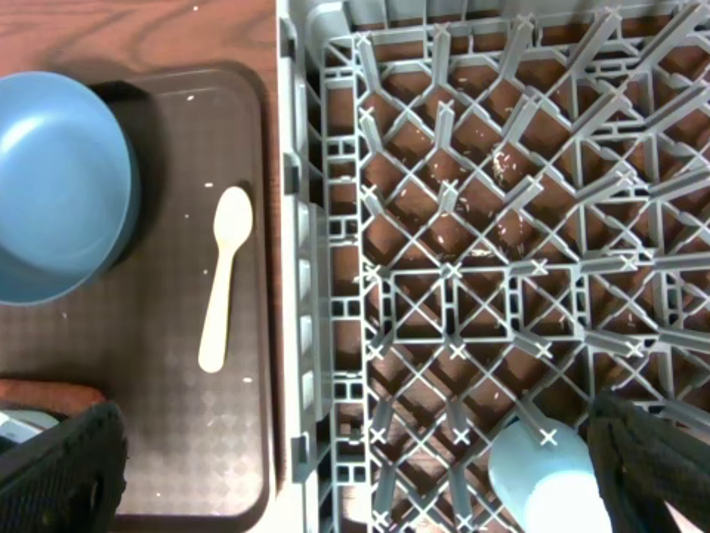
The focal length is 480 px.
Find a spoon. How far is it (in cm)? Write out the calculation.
Pixel: (235, 212)
Endpoints: (208, 372), (239, 188)
Size in pixels = √((239 − 208)² + (372 − 188)²) = 187 px
True size ≈ 16.2 cm
Distance from the camera = focal length × true size ÷ size in pixels = 480 × 16.2 ÷ 187 = 41.6 cm
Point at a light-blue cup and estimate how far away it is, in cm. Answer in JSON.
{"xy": [31, 182], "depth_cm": 45.4}
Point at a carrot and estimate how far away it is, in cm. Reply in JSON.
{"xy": [53, 397], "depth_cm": 42.1}
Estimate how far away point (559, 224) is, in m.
0.368
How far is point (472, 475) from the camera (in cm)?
38.2
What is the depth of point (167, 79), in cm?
43.7
